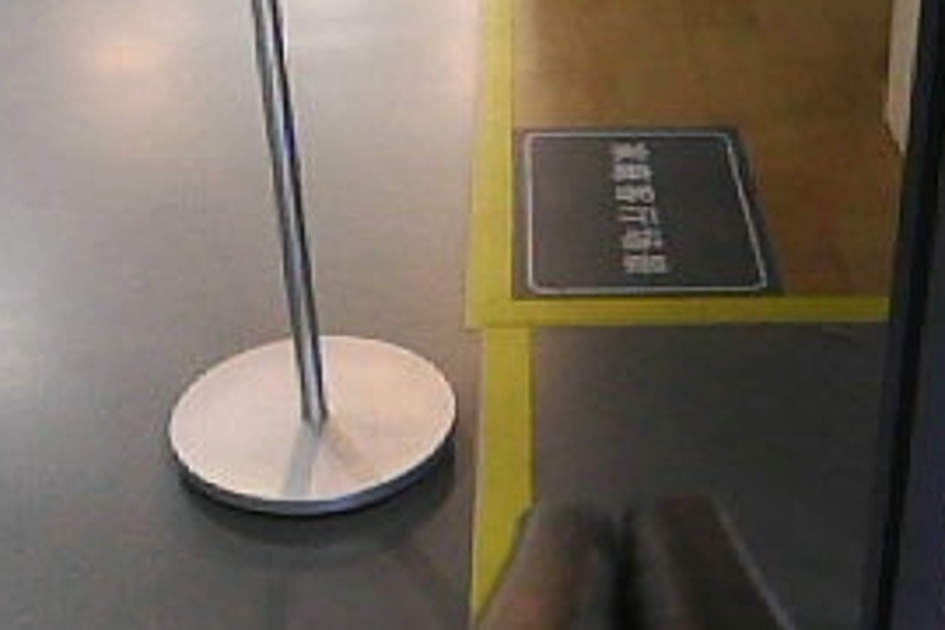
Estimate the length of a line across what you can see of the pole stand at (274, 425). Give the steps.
Actual size ≈ 26.8 cm
Opposite edges: (173, 425), (453, 425)
Size in the image = 453 - 173 = 280 px
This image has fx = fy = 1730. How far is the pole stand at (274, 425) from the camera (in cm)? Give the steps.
Distance = focal length * actual size / size in the image = 1730 * 26.8 / 280 = 165.6 cm
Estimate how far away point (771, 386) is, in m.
1.787
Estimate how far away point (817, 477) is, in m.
1.647
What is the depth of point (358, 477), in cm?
159.0
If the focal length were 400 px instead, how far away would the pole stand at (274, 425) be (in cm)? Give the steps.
Distance = focal length * actual size / size in the image = 400 * 26.8 / 280 = 38.3 cm
